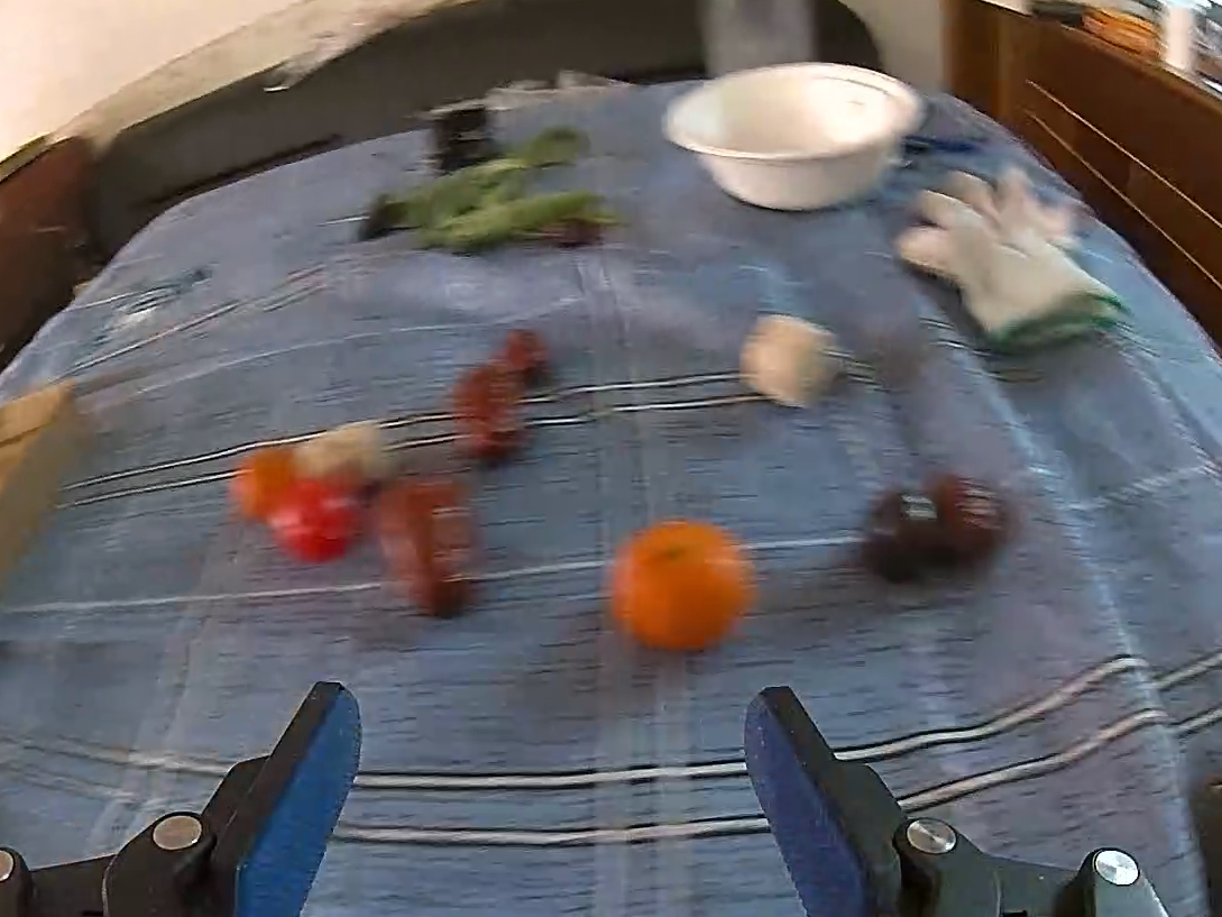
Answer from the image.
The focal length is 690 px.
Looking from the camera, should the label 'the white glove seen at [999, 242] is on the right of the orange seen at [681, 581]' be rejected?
No
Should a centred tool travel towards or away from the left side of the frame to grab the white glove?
Away from
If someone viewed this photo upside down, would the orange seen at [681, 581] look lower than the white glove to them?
No
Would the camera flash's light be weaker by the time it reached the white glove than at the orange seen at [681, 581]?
Yes
